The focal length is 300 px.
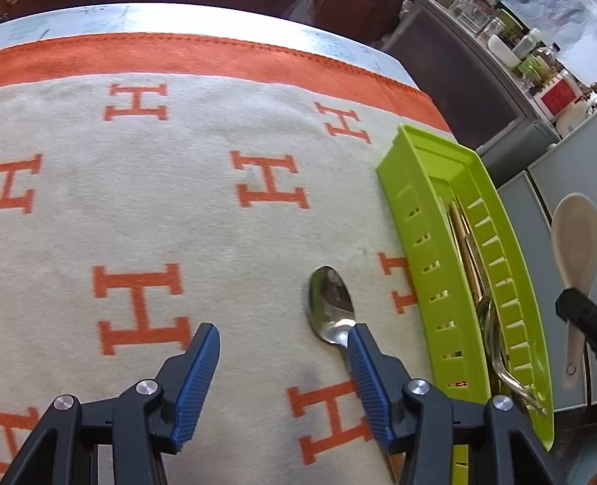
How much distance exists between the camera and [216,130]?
0.630 ft

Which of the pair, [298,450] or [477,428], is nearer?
[477,428]

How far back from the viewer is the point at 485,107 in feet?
1.938

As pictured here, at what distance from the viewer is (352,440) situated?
5.50 inches

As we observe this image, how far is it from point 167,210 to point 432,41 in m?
0.950

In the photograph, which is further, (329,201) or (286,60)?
(286,60)

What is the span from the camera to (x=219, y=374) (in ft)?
0.428

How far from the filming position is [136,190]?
15.1 cm

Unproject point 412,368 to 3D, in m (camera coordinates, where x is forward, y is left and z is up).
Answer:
(0.175, -0.076, -0.082)

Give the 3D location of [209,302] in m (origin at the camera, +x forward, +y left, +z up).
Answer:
(0.144, 0.045, -0.030)

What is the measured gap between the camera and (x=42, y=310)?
104 mm

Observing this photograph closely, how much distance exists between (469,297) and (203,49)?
0.297m

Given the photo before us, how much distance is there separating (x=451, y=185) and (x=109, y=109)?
0.318m

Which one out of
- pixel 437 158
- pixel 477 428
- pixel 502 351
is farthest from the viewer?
pixel 437 158

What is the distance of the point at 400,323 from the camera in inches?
7.33

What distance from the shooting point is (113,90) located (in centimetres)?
17.2

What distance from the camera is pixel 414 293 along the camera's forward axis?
0.202 meters

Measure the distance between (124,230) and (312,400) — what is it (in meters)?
0.135

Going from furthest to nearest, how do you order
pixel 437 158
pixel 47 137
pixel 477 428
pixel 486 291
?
pixel 437 158, pixel 486 291, pixel 47 137, pixel 477 428

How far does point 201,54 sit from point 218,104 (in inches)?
3.13

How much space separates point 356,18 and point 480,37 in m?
0.427

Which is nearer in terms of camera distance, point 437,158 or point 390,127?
point 437,158

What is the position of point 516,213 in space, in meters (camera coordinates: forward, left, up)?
(0.558, -0.507, 0.070)
